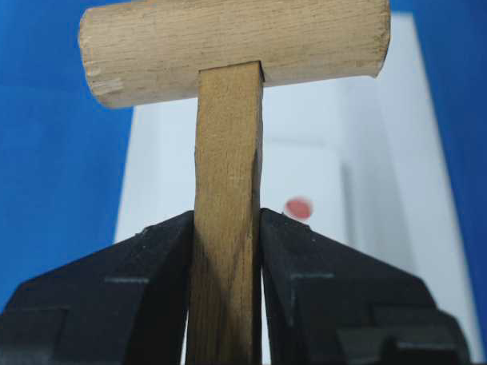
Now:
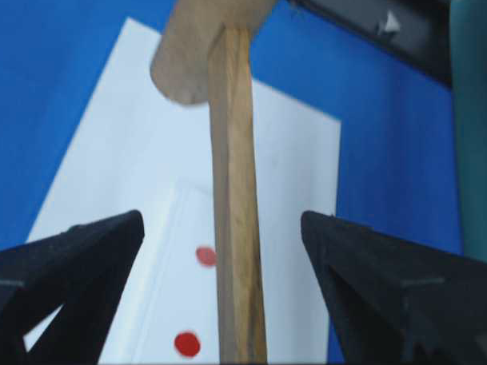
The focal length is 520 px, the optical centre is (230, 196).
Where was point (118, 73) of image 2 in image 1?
hidden
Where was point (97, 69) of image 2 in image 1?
hidden
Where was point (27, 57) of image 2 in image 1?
[67, 81]
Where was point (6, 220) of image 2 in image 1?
[87, 238]
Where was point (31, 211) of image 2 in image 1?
[107, 222]
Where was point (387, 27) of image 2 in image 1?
out of view
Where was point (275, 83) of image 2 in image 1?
hidden
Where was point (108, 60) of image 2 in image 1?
hidden
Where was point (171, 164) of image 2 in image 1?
hidden
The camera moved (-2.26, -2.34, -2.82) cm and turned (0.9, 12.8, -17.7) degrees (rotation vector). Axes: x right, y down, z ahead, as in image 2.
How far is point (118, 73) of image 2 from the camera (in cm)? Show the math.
In image 1: hidden, so can't triangulate
Depth by eye: about 41.0 cm
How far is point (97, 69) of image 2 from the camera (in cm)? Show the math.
In image 1: hidden, so can't triangulate
Depth by eye: about 40.5 cm
